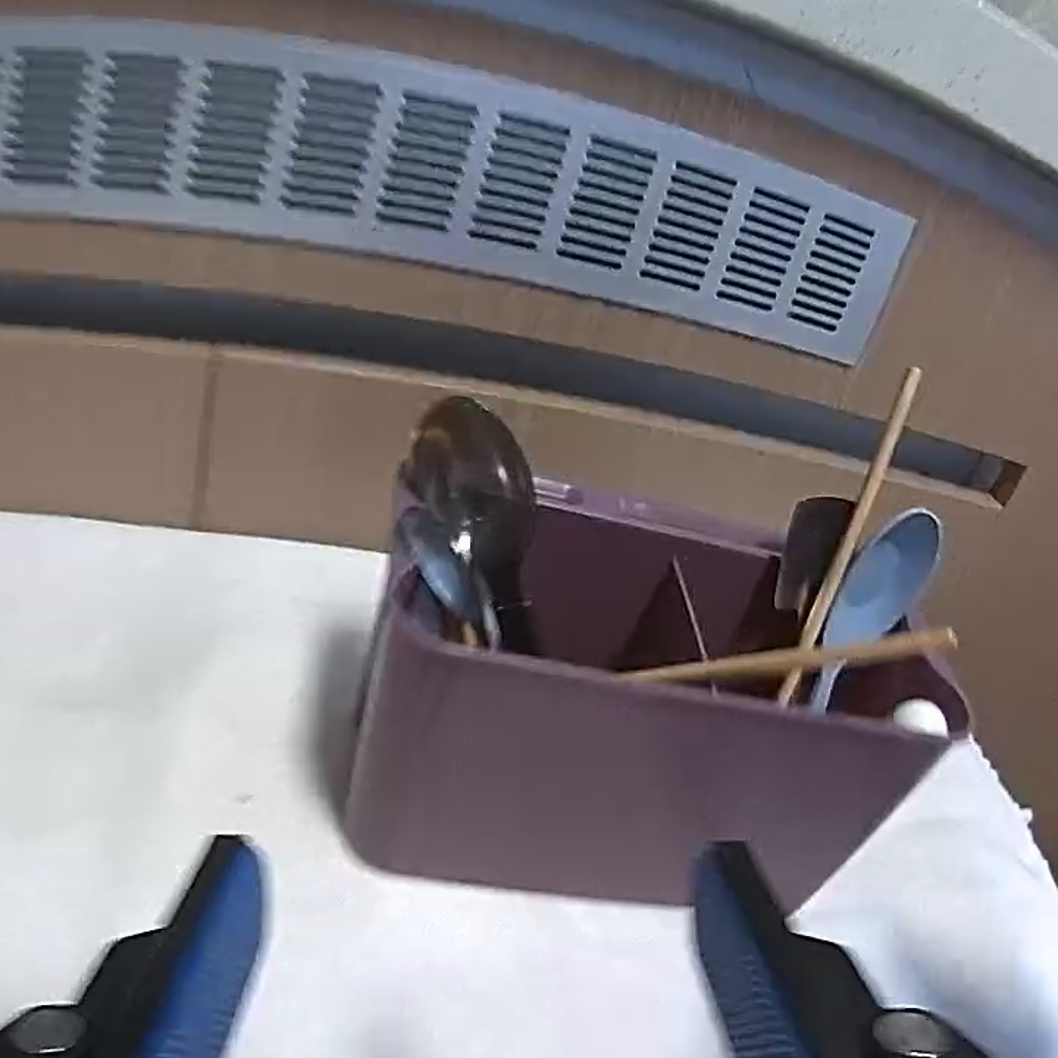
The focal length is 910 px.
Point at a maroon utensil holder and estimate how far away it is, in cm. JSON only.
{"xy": [498, 770], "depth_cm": 25.1}
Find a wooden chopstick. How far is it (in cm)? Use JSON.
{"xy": [882, 459], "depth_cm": 28.2}
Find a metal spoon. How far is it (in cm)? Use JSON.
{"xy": [466, 465], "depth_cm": 25.4}
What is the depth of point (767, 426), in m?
0.424
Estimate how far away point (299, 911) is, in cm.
26.6
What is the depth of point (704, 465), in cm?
42.4
